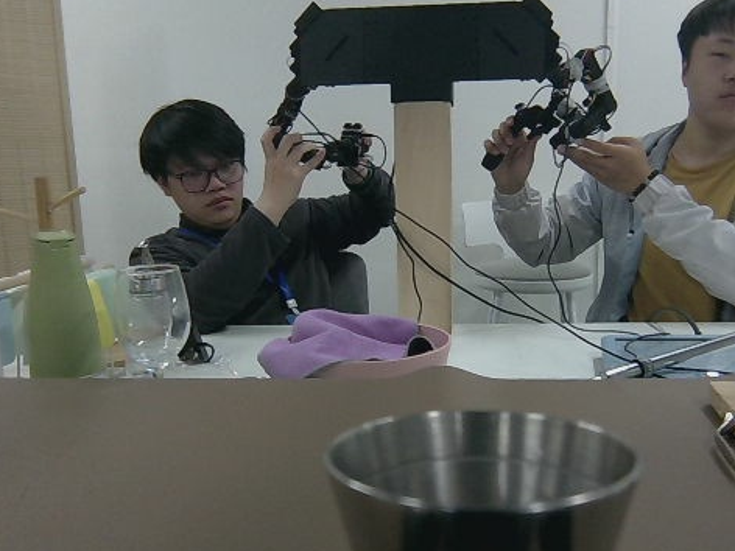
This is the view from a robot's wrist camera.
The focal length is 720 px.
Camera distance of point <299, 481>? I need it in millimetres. 450 millimeters
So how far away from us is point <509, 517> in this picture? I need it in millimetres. 142 millimeters
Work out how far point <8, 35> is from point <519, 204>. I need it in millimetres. 1449 millimeters
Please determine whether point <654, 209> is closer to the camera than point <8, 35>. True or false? true
